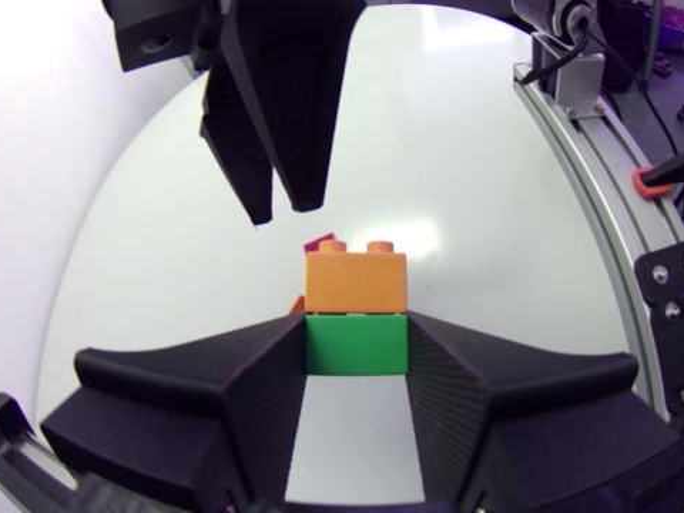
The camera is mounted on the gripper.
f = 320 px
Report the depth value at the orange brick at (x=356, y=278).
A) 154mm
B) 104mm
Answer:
B
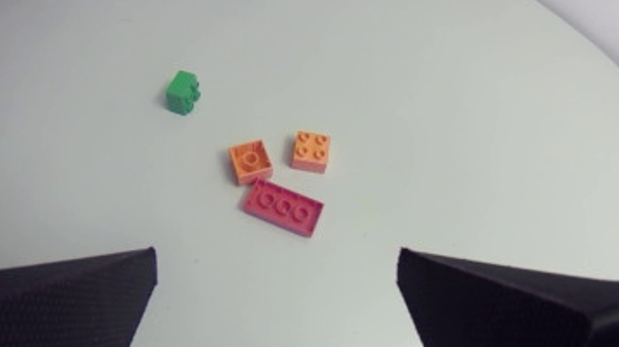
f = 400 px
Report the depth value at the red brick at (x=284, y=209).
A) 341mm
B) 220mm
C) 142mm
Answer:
A
